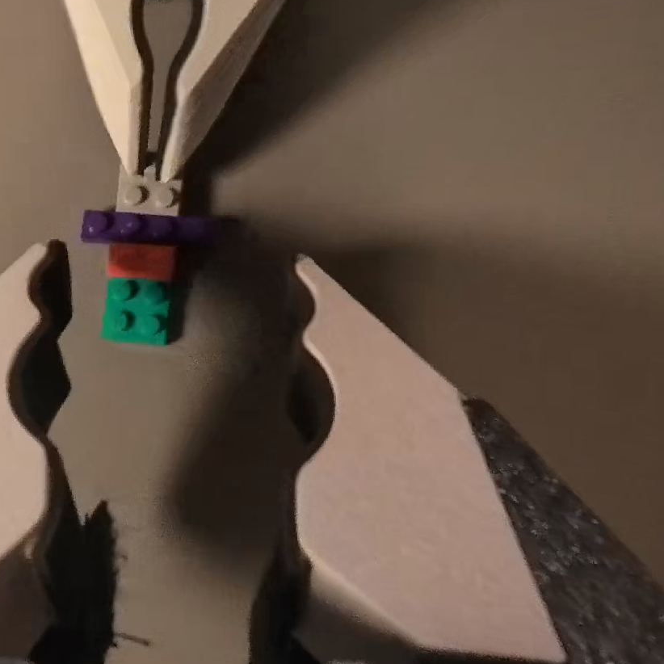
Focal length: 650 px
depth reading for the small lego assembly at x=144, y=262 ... 153 mm
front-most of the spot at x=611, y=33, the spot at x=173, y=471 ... The spot at x=173, y=471
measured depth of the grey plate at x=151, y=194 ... 157 mm
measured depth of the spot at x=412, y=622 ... 69 mm
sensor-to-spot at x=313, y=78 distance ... 184 mm
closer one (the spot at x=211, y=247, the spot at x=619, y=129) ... The spot at x=211, y=247
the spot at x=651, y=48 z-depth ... 211 mm
